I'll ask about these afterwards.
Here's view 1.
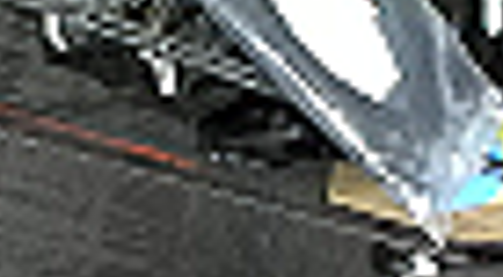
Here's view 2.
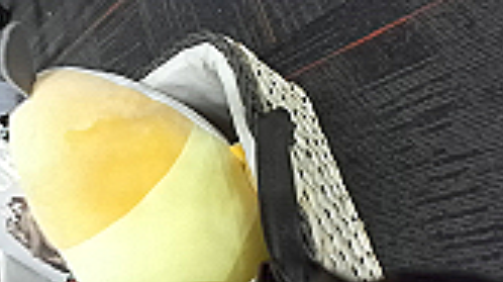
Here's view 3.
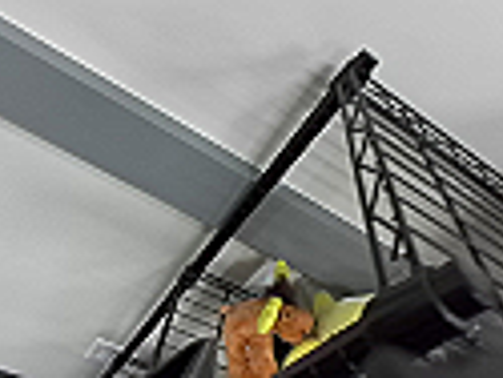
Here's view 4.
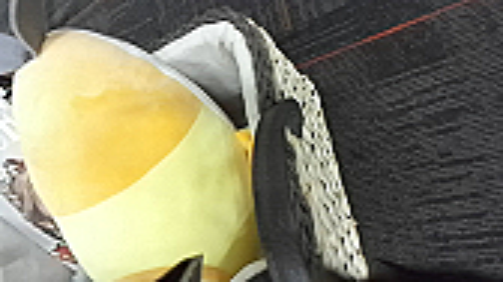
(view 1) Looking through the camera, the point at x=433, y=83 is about 496 millimetres away.
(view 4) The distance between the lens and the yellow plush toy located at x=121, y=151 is 152 millimetres.
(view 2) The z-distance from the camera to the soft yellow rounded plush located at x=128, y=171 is 160 millimetres.
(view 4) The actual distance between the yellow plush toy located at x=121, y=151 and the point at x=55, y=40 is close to 73 millimetres.
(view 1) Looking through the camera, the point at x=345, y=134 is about 449 millimetres away.
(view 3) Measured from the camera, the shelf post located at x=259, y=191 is 539 millimetres away.
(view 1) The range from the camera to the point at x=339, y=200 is 916 millimetres.
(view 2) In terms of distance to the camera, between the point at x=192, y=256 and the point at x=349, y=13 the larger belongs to the point at x=349, y=13.
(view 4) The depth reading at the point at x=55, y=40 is 149 millimetres.
